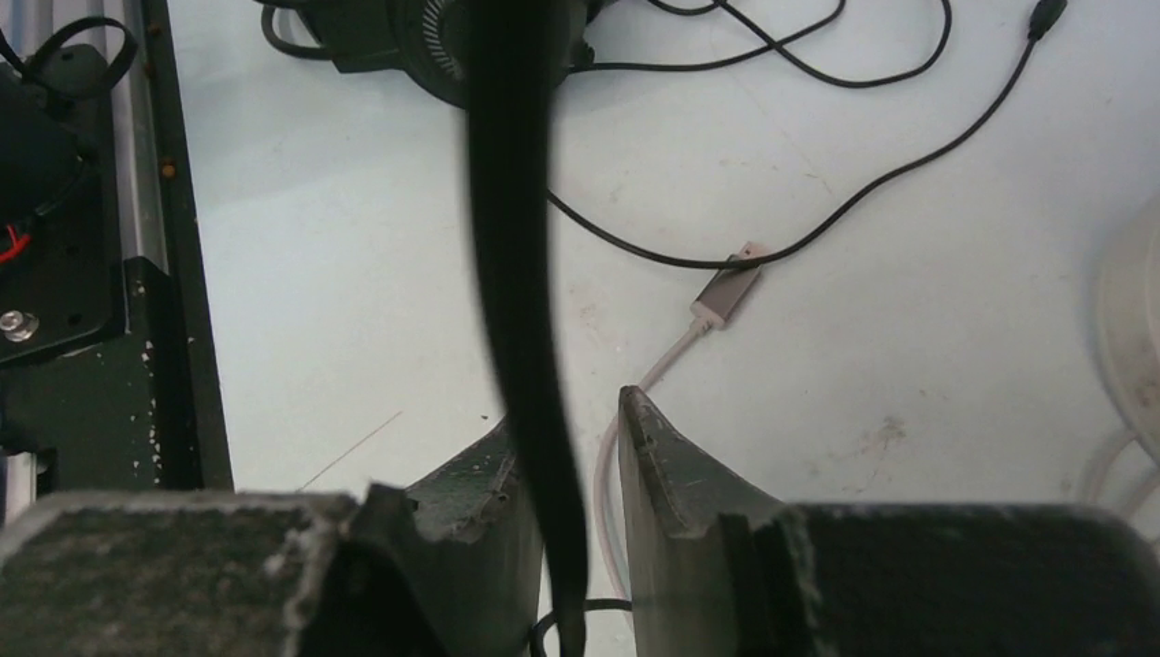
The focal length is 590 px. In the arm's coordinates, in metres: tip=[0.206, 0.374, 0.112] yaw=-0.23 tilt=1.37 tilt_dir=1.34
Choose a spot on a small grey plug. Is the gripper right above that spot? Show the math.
Small grey plug: pixel (725, 288)
Spot straight below the gripper: (588, 489)
Gap right in the image ~ 0.065 m
Gap up in the image ~ 0.091 m
Image right, in the arm's axes = (cos(yaw), sin(yaw)) = (cos(-0.23), sin(-0.23)) = (0.974, -0.228)
Image up, in the arm's axes = (-sin(yaw), cos(yaw)) = (0.228, 0.974)
Move = gap right * image right + gap up * image up = 0.065 * (0.974, -0.228) + 0.091 * (0.228, 0.974) = (0.084, 0.074) m
Target = tip + move = (0.206, 0.374) + (0.084, 0.074) = (0.290, 0.448) m
Distance to move = sqrt(0.084**2 + 0.074**2) = 0.112 m
Lined up (within 0.02 m)? 0.112 >= 0.02, so no
